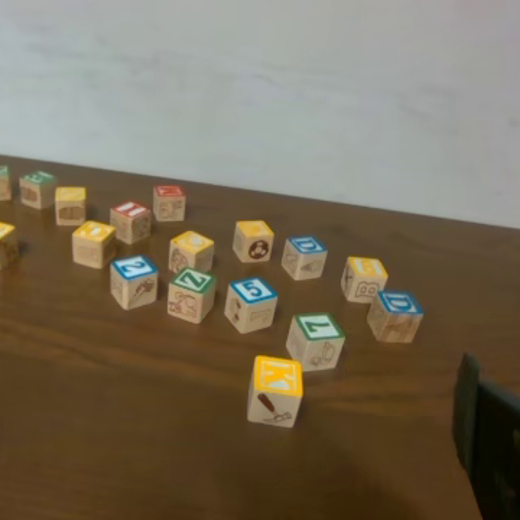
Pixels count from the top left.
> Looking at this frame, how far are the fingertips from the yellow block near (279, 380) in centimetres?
20.3 cm
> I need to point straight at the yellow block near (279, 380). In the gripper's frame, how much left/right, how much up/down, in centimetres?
right: 4.2 cm, down: 11.8 cm
